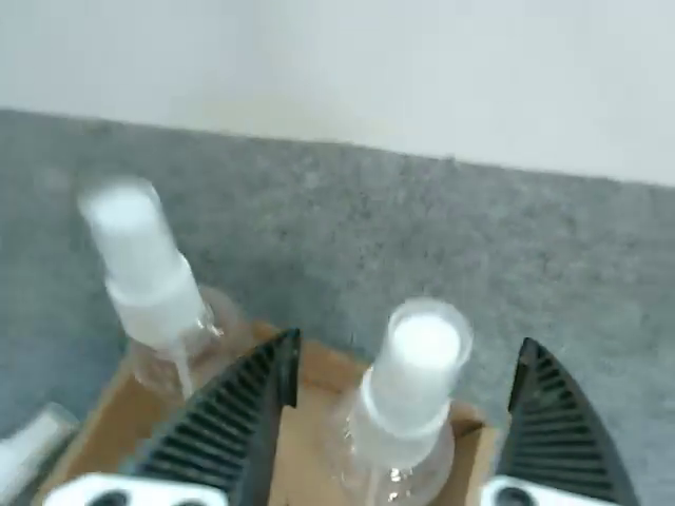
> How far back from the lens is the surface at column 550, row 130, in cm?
26.7 cm
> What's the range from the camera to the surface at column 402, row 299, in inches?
9.6 in
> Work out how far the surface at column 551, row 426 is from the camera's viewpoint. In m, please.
0.090 m
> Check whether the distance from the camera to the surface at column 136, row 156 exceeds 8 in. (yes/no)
yes
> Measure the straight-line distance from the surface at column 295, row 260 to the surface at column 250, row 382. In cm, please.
15.7 cm
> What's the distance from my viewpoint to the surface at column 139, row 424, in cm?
21.2 cm
